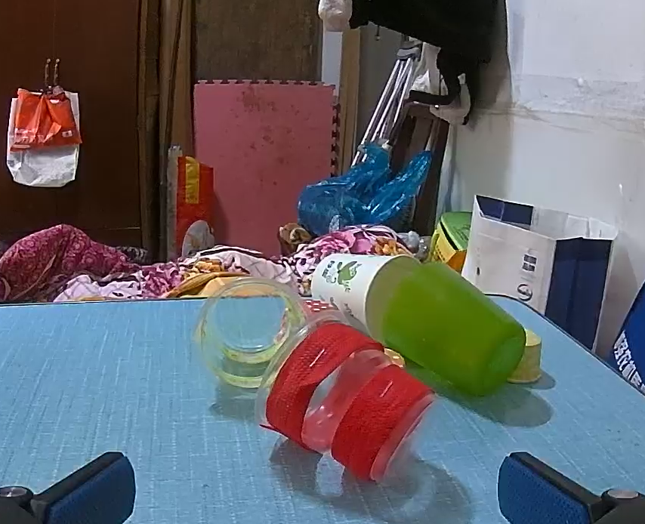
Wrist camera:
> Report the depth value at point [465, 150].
about 1.54 m
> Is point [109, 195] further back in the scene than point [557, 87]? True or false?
true
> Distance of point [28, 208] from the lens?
about 2.16 m
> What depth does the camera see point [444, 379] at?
about 0.38 m
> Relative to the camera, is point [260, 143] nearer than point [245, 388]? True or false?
false
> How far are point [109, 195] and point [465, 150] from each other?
about 1.48 m
